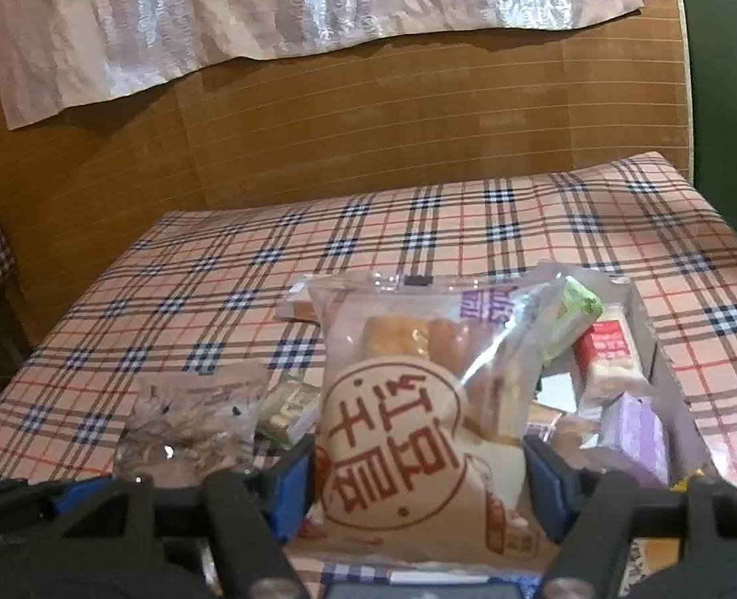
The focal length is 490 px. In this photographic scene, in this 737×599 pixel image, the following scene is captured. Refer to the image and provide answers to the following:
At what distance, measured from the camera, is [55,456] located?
40.1 centimetres

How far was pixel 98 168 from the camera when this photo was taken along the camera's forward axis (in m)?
0.925

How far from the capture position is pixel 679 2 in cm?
68.9

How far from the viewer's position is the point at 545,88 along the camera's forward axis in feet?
2.712

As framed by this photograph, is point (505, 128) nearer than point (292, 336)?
No

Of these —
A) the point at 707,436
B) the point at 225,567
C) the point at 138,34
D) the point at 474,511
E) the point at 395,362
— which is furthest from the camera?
the point at 138,34

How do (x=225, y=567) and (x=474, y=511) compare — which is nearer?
(x=225, y=567)

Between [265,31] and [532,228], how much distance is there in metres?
0.602

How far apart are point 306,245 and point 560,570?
600 millimetres

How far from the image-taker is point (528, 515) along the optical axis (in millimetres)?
102

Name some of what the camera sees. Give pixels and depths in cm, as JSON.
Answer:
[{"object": "soft bread bag", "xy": [420, 416], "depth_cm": 11.3}]

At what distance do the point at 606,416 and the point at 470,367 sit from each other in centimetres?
19.1

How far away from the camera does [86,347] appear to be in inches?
21.45

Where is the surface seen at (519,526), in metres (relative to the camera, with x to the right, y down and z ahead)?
(0.033, 0.051, 0.101)

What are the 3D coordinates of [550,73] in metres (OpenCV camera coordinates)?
(0.324, -0.422, 0.811)

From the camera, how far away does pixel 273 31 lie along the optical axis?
2.606 feet

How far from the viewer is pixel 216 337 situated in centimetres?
50.7

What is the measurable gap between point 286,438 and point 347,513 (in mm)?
253
